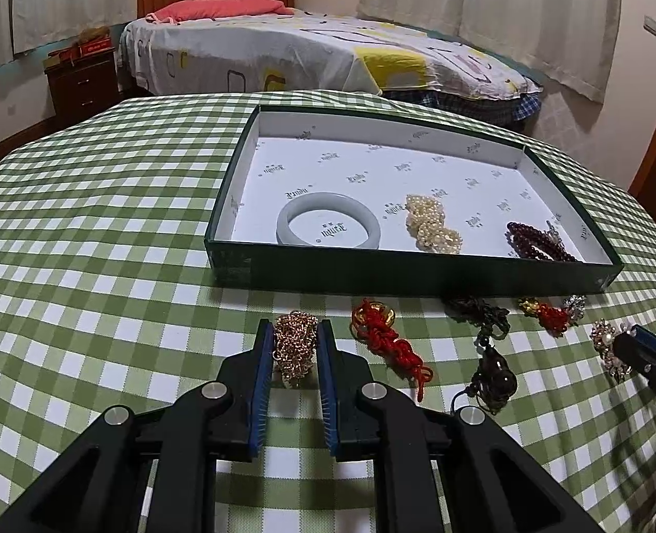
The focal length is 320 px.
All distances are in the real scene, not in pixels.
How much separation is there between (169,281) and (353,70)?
503 millimetres

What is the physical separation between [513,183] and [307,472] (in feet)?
1.159

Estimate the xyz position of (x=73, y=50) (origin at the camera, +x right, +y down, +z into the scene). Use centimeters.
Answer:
(-146.4, -127.3, 108.6)

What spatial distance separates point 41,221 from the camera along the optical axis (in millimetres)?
190

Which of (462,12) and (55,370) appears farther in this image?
(462,12)

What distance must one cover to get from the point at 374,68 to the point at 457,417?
60.0cm

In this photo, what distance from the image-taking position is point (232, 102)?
0.372m

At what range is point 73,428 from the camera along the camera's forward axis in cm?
10.1

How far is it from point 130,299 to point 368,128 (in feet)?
0.907

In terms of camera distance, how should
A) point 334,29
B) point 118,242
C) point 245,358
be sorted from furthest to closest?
1. point 334,29
2. point 118,242
3. point 245,358

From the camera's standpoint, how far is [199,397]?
0.229ft

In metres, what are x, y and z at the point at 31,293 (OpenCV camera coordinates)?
(-0.196, 0.021, 0.143)

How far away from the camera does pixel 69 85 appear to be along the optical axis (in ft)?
3.854

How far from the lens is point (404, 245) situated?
0.717ft

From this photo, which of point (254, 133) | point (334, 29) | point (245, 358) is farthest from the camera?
point (334, 29)

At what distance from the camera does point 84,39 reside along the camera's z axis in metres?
1.122

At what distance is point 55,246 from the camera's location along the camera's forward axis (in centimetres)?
17.4

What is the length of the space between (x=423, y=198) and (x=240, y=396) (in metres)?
0.207

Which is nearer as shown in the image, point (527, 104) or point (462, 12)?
point (527, 104)

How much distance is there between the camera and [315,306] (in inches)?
6.91

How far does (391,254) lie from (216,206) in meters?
0.099

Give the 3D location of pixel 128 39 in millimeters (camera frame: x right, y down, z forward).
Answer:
(-1202, -1414, 1306)

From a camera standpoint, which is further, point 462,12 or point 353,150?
point 462,12
